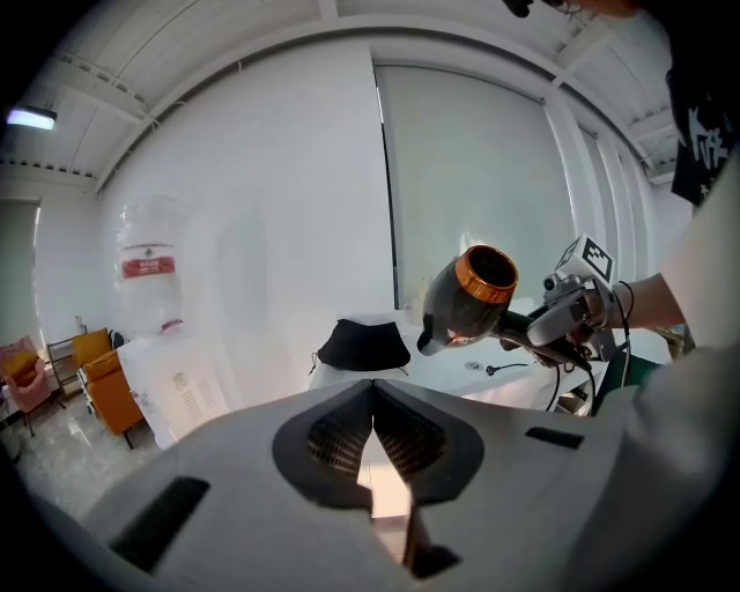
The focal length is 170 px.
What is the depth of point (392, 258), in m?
0.717
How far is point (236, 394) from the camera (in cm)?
78.8
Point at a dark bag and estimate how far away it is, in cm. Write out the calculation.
Location: (361, 348)
Endpoints: (326, 343), (408, 349)
Apparent size = √((408 - 326)² + (349 - 343)²) = 82 px
Actual size ≈ 23.7 cm
Depth = focal length · actual size / apparent size = 170 · 23.7 / 82 = 49.1 cm
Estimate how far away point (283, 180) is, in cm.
67.4
